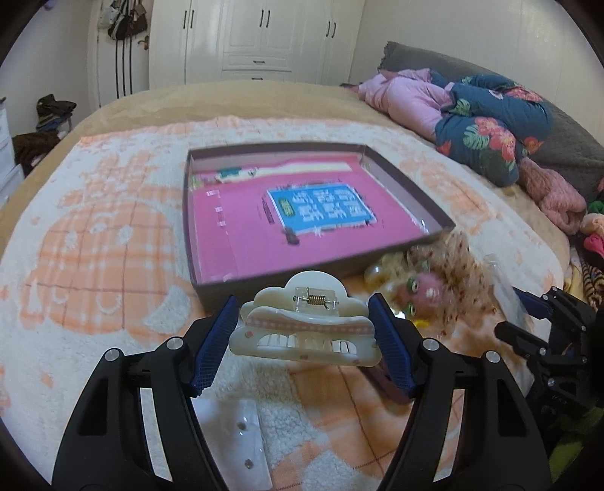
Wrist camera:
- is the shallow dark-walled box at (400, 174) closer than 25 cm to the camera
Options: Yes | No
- No
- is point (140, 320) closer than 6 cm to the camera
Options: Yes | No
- No
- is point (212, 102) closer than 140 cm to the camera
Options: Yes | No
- Yes
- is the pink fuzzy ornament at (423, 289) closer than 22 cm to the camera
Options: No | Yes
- Yes
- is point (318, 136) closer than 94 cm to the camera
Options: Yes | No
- Yes
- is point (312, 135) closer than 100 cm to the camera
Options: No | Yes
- Yes
